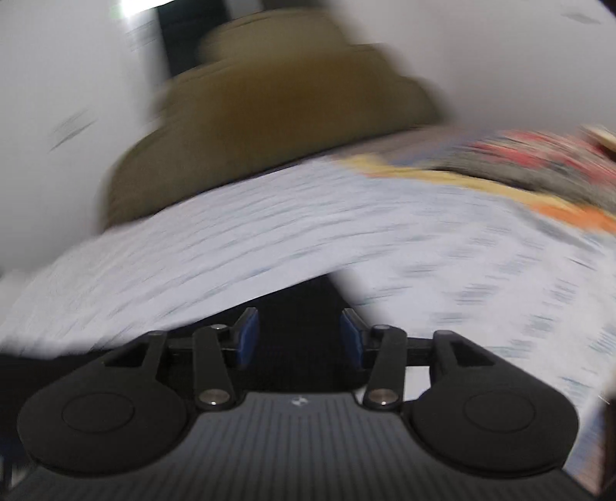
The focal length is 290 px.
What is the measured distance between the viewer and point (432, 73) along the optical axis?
144.1 centimetres

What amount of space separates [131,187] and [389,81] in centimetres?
137.8

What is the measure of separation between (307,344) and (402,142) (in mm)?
1139

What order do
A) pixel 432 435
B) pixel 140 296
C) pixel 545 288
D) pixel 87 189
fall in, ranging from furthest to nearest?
pixel 87 189 → pixel 140 296 → pixel 545 288 → pixel 432 435

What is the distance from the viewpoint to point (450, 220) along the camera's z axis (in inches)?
13.70

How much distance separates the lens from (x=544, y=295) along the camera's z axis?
0.179 m

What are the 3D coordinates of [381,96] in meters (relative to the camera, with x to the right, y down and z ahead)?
(0.400, -0.835, 1.315)

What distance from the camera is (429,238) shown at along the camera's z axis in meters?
0.320

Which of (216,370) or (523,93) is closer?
(216,370)

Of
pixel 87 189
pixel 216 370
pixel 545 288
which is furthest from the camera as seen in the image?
pixel 87 189

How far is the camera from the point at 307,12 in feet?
3.522

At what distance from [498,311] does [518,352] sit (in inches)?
1.81

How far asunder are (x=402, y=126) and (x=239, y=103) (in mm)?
890

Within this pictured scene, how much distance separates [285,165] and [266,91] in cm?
34.9

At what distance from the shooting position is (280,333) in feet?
0.749

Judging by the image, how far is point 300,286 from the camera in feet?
0.978

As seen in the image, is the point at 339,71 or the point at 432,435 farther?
the point at 339,71

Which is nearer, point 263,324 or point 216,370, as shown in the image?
point 216,370

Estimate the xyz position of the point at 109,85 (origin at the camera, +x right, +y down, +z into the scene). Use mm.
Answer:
(-840, -717, 841)

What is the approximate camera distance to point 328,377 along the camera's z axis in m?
0.174

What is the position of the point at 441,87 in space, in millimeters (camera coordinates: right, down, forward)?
(860, -1058, 1452)

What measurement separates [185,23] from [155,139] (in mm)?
642

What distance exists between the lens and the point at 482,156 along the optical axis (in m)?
0.619
